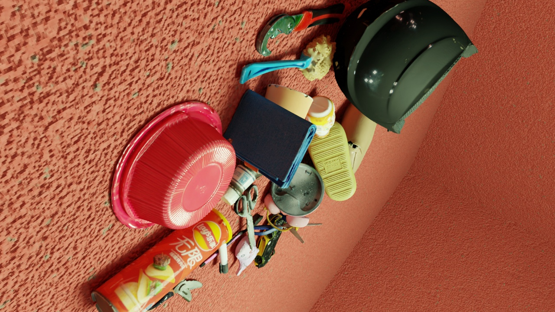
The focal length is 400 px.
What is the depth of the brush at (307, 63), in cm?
65.3
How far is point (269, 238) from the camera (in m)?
0.992
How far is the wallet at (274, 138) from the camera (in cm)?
59.1
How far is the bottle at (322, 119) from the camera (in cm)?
84.9
